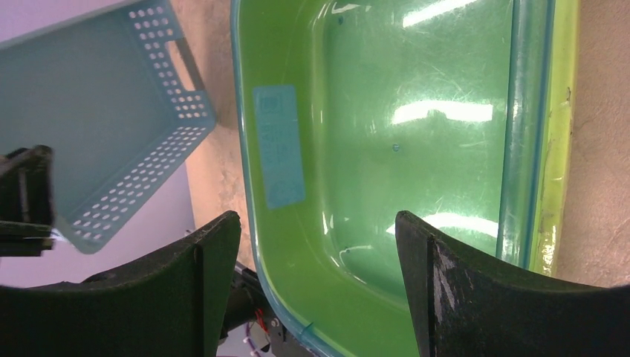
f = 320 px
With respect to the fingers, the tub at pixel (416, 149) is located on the right.
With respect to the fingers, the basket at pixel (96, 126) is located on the left.
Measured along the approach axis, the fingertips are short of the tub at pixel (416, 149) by 0.121 m.
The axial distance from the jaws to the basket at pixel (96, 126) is 0.236 m.
